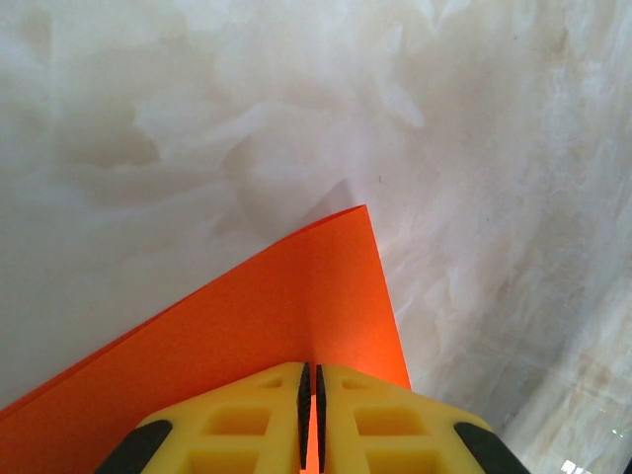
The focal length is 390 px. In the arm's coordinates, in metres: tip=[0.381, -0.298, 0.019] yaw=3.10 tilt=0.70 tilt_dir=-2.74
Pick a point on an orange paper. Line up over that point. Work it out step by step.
Orange paper: pixel (308, 300)
Where the gripper would land: (306, 378)
Gap right in the image: about -0.002 m
Gap up in the image: about 0.020 m
Image right, in the arm's axes = (cos(yaw), sin(yaw)) = (cos(3.10), sin(3.10)) = (-0.999, 0.042)
Image up, in the arm's axes = (-sin(yaw), cos(yaw)) = (-0.042, -0.999)
Move = gap right * image right + gap up * image up = -0.002 * (-0.999, 0.042) + 0.020 * (-0.042, -0.999) = (0.001, -0.020) m
Goal = tip + move = (0.381, -0.298) + (0.001, -0.020) = (0.382, -0.318) m
Length of the move = sqrt(0.001^2 + (-0.020)^2) = 0.02002 m
Lined up before moving (within 0.02 m)? 0.02002 >= 0.02, so no
